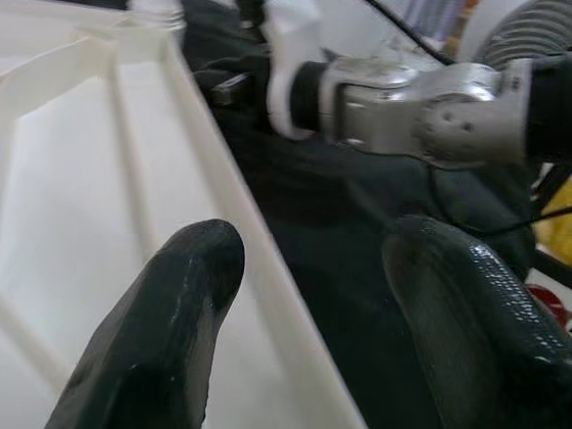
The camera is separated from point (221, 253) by 84 mm.
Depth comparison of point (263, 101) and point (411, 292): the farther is point (263, 101).
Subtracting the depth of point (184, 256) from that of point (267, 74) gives 229 mm.
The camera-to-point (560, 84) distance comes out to 220 mm.
